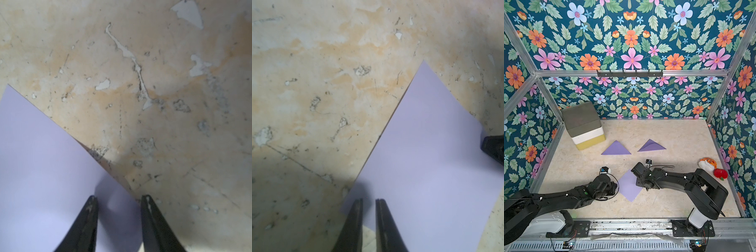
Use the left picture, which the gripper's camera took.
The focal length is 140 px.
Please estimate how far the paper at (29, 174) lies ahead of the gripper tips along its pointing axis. 2.3 centimetres
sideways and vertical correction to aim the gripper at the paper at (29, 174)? left: 7.1 centimetres, up: 0.1 centimetres
